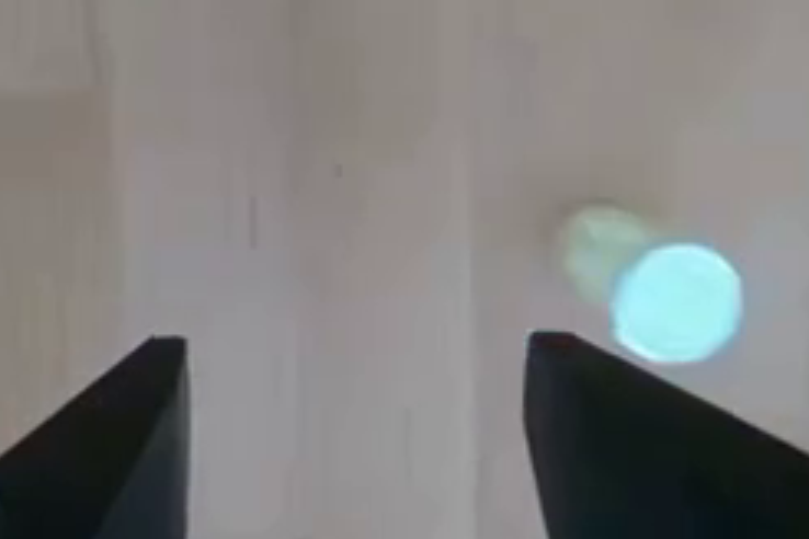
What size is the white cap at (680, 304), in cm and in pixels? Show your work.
Physical span ≈ 2.6 cm
Edge pixels: (613, 304), (741, 304)
Span in the image = 741 - 613 = 128 px
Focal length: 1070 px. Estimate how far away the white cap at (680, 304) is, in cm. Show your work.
Distance from the camera = focal length · physical span / span in the image = 1070 · 2.6 / 128 = 21.7 cm
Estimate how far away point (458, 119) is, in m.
0.28
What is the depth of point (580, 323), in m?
0.29
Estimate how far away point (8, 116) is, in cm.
28.5
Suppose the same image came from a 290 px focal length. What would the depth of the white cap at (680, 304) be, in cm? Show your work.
Distance from the camera = focal length · physical span / span in the image = 290 · 2.6 / 128 = 5.9 cm
